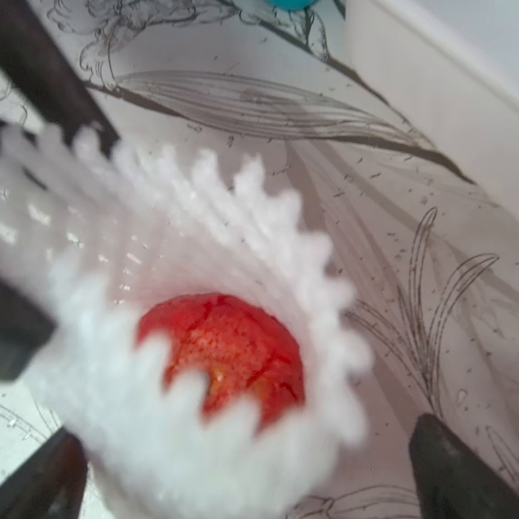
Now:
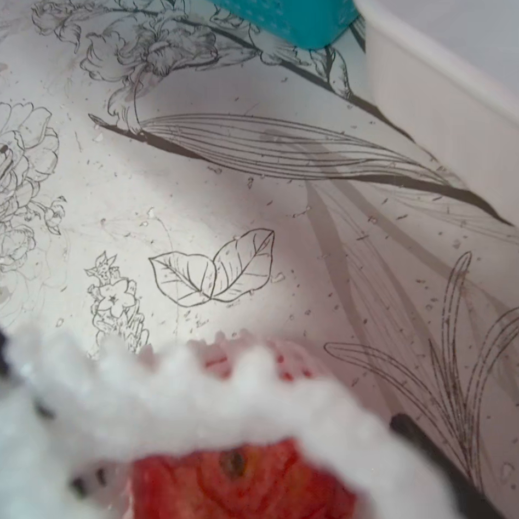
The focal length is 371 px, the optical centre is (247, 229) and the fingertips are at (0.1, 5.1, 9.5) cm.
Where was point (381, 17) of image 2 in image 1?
out of view
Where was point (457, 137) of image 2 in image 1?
[428, 96]
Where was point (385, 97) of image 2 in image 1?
[361, 57]
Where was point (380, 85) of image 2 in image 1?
[357, 45]
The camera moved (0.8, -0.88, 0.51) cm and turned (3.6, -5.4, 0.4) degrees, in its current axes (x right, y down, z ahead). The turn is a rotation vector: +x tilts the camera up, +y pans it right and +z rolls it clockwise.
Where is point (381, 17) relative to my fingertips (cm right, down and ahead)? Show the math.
Same point in image 1: out of view, so can't triangulate
Depth by eye ≈ 13.4 cm
Right of the camera ≈ 4.9 cm
Down from the camera ≈ -7.1 cm
From the fingertips = (right, down, depth) − fingertips = (4.9, -7.1, 13.4) − (0.1, 5.1, 9.5) = (4.8, -12.2, 3.9) cm
Would the fingertips close on that exact spot? no
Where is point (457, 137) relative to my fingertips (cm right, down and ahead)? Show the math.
Same point in image 1: (428, 96)
Lens distortion: small, but non-square pixels can throw off triangulation
Depth by eye ≈ 14.2 cm
Right of the camera ≈ 8.0 cm
Down from the camera ≈ -3.3 cm
From the fingertips = (right, down, depth) − fingertips = (8.0, -3.3, 14.2) − (0.1, 5.1, 9.5) = (7.9, -8.4, 4.7) cm
Would the fingertips close on that exact spot? no
